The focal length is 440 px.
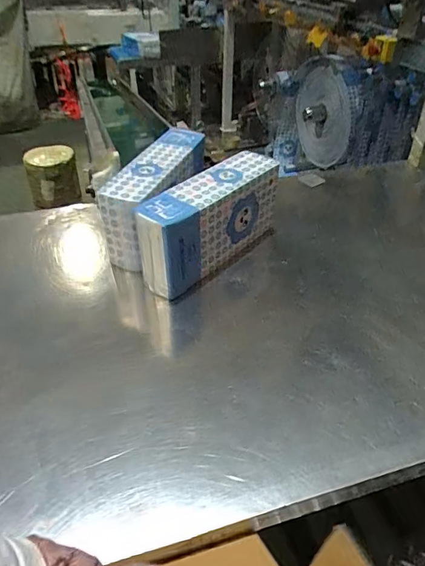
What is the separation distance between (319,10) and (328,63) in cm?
23.6

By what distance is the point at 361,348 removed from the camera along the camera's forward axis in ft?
2.350

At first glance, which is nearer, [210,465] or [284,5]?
[210,465]

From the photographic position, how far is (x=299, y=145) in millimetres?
2425

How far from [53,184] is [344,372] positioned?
2241 mm

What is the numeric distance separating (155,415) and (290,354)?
237 millimetres

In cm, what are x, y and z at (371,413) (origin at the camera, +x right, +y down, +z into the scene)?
(22.4, 18.3, 61.8)

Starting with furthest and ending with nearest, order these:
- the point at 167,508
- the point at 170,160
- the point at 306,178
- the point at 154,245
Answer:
the point at 306,178 → the point at 170,160 → the point at 154,245 → the point at 167,508

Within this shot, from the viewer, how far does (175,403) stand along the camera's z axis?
630 mm

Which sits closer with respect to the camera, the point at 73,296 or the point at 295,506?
the point at 295,506

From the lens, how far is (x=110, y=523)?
0.502 meters

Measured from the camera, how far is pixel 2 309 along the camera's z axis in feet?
3.054

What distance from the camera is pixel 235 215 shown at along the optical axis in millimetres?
838

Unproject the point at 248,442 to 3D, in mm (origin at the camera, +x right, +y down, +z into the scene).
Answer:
(48, 213, 586)

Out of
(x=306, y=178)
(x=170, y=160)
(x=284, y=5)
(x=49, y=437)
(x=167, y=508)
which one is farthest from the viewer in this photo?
(x=284, y=5)

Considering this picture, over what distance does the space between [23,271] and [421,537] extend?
0.935m

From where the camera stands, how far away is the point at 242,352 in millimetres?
710

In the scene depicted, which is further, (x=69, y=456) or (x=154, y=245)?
(x=154, y=245)

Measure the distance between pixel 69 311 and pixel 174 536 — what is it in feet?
1.886

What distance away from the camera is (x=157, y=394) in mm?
647

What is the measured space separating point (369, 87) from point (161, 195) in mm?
1383

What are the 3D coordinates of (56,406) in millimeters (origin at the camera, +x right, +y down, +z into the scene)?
(-225, 178, 632)

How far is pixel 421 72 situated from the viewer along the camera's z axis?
58.19 inches
